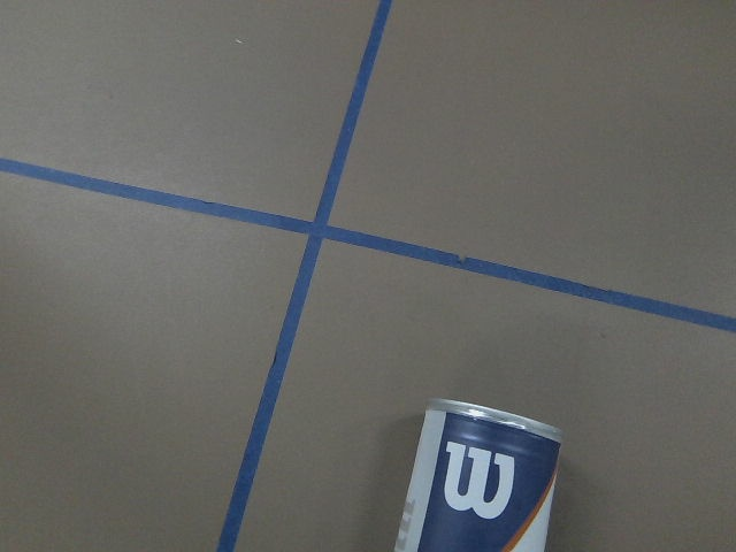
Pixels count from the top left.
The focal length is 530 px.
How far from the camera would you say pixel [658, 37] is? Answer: About 34.0 cm.
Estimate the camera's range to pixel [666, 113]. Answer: About 33.2 cm.
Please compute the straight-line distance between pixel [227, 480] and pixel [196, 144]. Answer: About 21.2 cm.
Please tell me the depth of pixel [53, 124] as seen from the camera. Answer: About 36.2 cm.
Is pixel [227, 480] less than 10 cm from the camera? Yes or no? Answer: No.
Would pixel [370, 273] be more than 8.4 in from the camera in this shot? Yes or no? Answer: Yes.
